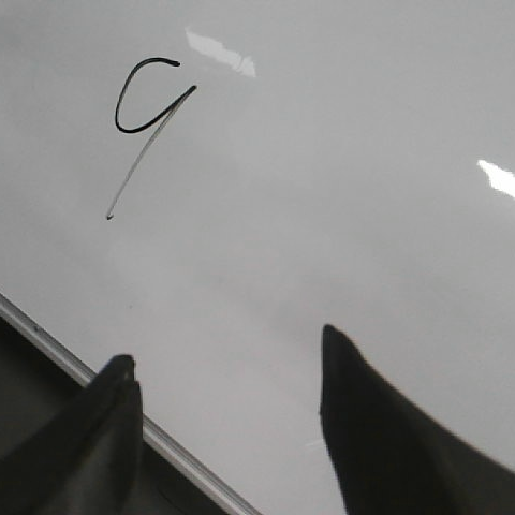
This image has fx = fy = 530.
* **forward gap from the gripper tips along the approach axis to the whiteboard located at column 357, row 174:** 24.2 centimetres
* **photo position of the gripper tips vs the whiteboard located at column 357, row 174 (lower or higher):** lower
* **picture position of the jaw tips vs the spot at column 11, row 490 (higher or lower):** higher
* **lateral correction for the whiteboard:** right
